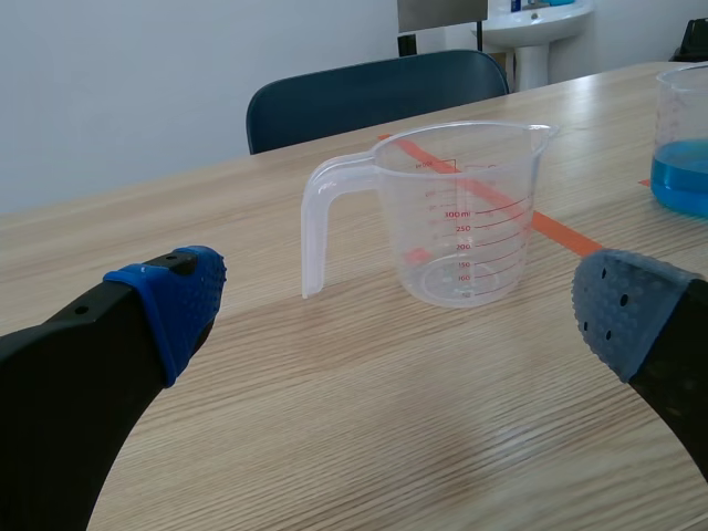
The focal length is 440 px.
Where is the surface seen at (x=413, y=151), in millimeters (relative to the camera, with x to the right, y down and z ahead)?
(34, -75, 267)

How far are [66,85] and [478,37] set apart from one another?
1612mm

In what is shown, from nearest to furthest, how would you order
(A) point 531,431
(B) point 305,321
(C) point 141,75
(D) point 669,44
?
(A) point 531,431
(B) point 305,321
(C) point 141,75
(D) point 669,44

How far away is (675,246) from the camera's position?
0.270 m

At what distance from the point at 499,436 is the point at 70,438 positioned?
0.503 ft

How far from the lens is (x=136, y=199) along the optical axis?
20.68 inches

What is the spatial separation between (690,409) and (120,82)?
1466 millimetres

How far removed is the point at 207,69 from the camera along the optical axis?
4.483 ft

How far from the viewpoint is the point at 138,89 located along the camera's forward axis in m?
1.252

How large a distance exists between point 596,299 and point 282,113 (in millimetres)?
675

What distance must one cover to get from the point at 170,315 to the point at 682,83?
37.3 centimetres

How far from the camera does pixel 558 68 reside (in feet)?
7.081

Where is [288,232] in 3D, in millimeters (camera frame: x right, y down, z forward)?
(-60, -35, 375)

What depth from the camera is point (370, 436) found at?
0.184m

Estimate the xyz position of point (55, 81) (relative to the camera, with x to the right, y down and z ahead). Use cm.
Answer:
(-78.7, -50.1, 112.1)

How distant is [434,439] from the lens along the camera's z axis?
0.584 ft

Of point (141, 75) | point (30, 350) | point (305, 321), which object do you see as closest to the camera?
point (30, 350)

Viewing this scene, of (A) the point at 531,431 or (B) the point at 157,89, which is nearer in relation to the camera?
(A) the point at 531,431

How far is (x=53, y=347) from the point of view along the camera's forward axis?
0.063 m

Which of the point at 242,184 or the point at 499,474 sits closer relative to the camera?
the point at 499,474

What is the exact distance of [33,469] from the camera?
0.061 meters

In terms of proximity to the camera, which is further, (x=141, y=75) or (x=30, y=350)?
(x=141, y=75)

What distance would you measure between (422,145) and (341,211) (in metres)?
0.139
